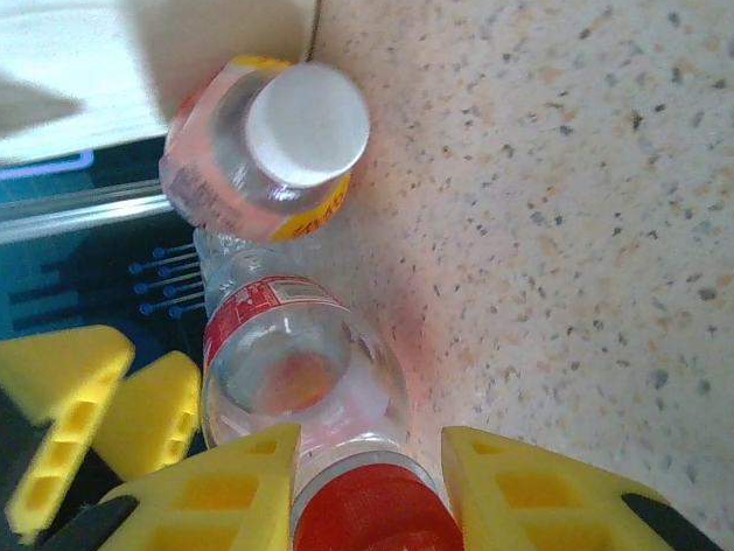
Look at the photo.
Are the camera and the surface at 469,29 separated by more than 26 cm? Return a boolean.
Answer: False
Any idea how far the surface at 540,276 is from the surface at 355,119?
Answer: 6.2 cm
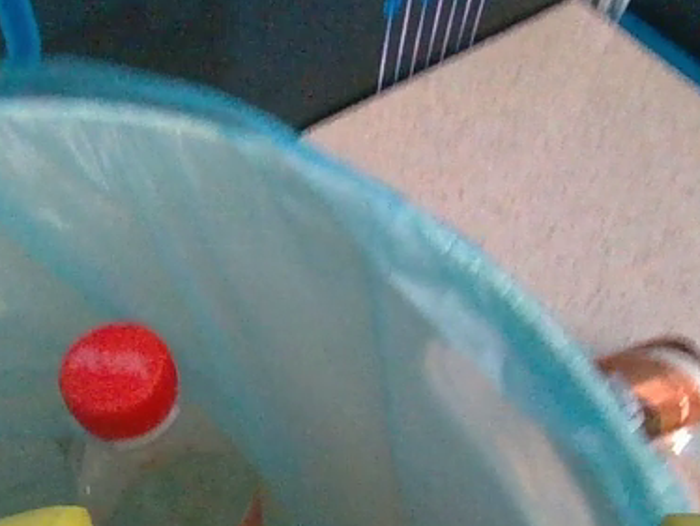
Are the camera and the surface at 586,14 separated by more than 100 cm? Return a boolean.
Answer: False
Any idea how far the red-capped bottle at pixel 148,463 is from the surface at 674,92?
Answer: 60.9 cm
